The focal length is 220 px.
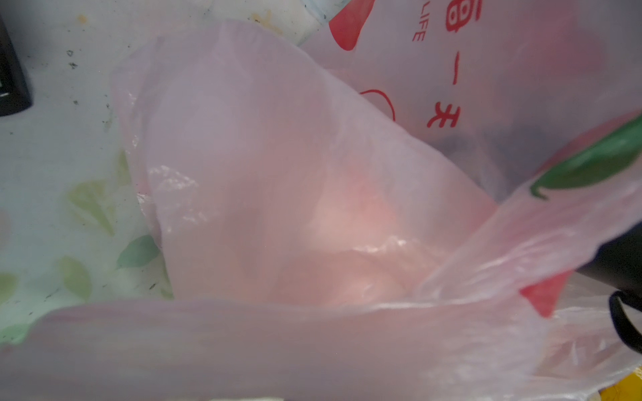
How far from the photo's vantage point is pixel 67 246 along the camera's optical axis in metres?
0.128

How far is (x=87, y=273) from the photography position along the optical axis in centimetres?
13.2

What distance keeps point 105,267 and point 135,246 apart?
18 mm

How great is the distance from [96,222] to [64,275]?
0.103ft

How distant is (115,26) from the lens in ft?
0.449

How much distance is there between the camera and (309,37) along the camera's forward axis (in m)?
0.185

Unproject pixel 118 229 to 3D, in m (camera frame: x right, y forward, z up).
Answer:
(-0.119, 0.138, -0.007)

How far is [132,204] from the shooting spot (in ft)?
0.460

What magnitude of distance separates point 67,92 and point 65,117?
13mm

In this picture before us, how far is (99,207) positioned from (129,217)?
0.051 feet

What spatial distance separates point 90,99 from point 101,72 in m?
0.017

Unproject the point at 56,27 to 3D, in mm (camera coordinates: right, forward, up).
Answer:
(-143, 126, 100)

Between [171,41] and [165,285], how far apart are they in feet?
0.488

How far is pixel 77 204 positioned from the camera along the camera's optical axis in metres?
0.130

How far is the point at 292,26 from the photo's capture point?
0.181 m

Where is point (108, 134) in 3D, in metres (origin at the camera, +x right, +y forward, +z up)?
(-0.124, 0.135, 0.046)

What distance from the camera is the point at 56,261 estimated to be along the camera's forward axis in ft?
0.414

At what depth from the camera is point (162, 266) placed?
0.146m
